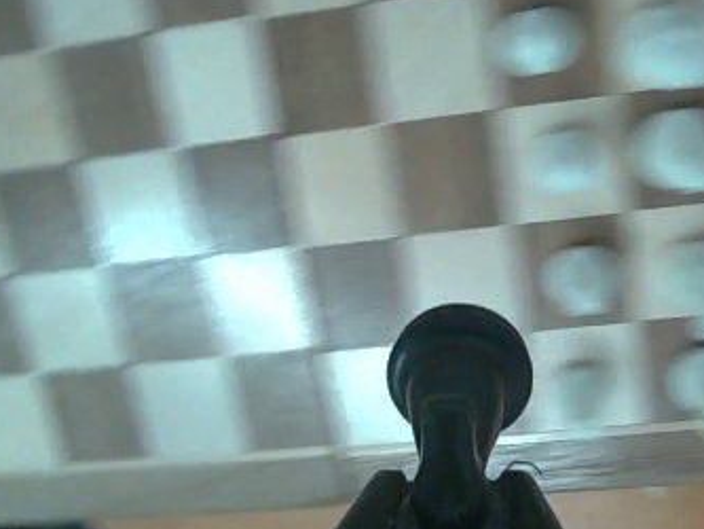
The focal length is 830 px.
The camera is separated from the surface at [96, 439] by 26.4 centimetres.
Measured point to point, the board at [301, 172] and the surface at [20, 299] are 9.5 centimetres apart.
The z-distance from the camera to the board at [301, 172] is 22.3 centimetres.
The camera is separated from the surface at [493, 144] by 20.9 centimetres.
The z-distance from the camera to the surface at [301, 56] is 21.3 centimetres.
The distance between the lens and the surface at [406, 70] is 20.8 centimetres.
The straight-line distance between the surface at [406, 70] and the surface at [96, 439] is 14.7 centimetres.
